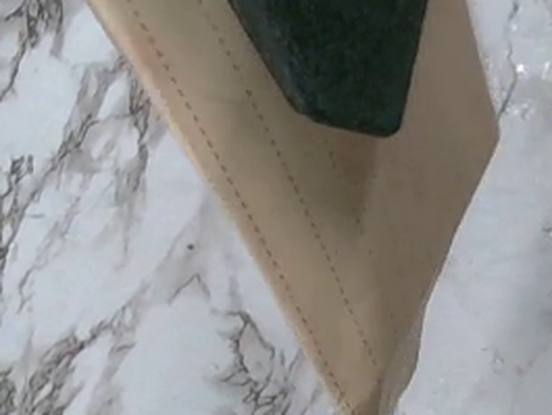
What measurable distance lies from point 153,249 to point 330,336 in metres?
0.26

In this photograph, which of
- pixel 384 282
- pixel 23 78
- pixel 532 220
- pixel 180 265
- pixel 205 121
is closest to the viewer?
pixel 205 121

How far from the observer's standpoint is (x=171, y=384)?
0.35m

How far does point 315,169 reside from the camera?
0.12 m

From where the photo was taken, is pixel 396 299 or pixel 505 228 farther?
pixel 505 228

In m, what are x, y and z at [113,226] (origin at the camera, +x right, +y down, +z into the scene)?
(-0.071, 0.009, 0.384)

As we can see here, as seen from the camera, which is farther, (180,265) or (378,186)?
(180,265)

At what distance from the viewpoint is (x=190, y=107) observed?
10.3 centimetres

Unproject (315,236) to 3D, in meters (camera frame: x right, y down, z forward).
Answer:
(0.006, 0.004, 0.120)

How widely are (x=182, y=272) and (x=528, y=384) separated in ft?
0.51

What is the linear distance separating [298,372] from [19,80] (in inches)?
7.78

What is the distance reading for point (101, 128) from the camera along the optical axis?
0.40 metres

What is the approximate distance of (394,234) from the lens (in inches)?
5.52

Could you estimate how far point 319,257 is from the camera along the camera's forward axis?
4.74 inches

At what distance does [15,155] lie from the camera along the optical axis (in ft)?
1.35

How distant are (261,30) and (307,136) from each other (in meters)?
0.03

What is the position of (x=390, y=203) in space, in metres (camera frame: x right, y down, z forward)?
(0.019, -0.001, 0.140)

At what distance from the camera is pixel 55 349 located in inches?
14.88

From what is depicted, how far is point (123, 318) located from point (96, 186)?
2.46 inches

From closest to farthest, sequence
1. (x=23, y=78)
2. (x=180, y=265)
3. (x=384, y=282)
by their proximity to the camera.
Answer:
(x=384, y=282) → (x=180, y=265) → (x=23, y=78)

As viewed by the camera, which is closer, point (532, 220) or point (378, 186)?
point (378, 186)

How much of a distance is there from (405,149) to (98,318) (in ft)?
0.84

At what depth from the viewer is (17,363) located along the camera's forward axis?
0.38 meters
